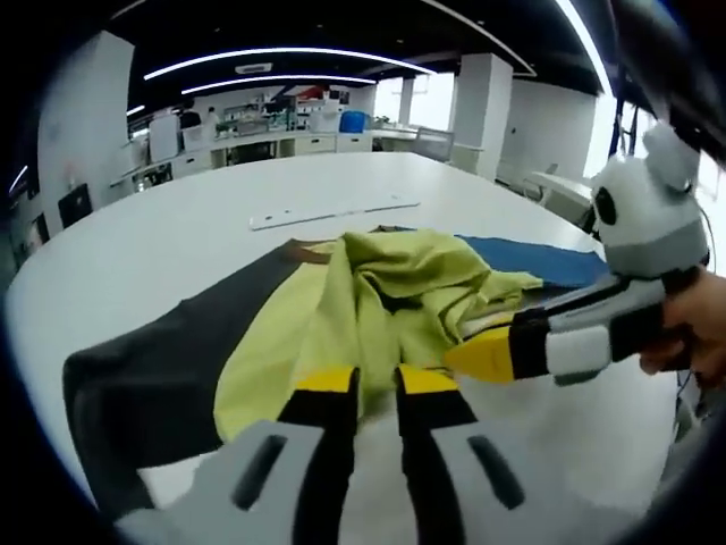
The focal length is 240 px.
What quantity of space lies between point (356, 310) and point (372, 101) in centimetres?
734.7

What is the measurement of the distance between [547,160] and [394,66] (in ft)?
14.854

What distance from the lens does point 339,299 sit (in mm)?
146

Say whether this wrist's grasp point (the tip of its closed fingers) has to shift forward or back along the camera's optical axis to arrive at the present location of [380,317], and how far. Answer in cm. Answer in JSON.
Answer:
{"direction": "forward", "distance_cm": 2.9}

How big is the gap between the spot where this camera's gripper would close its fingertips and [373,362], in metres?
0.015

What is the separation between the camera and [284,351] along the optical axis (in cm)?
15.4

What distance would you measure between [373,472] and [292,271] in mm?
191

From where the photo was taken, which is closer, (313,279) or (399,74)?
(313,279)

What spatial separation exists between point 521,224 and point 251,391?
511 mm

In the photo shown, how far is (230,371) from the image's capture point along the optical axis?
0.429ft

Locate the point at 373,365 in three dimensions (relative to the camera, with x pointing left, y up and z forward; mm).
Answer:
(0, -59, 136)

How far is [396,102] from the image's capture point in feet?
17.959

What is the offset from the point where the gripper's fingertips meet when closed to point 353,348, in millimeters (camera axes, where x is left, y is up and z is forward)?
(9, 3, 9)

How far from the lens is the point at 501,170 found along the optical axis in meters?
4.372

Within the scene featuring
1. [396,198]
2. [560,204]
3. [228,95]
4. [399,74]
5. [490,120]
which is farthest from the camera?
[399,74]

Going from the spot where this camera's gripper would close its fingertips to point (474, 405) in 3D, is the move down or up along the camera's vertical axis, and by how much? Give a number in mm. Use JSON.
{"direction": "down", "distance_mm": 43}

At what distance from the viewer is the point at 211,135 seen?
63.72 inches

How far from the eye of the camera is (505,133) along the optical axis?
400.2 cm

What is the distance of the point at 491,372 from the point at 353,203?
357 mm

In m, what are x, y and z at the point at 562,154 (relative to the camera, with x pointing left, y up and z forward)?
(-3.539, 2.100, 3.085)

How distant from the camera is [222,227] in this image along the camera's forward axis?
0.313 meters

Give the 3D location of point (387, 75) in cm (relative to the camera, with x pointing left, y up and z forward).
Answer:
(-39.4, 556.9, 534.0)

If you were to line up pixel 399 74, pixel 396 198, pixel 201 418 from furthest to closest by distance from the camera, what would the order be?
pixel 399 74
pixel 396 198
pixel 201 418

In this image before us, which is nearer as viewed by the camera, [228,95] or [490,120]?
[490,120]

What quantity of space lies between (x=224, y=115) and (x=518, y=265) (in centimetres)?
662.7

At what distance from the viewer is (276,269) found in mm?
233

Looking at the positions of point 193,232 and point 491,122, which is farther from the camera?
point 491,122
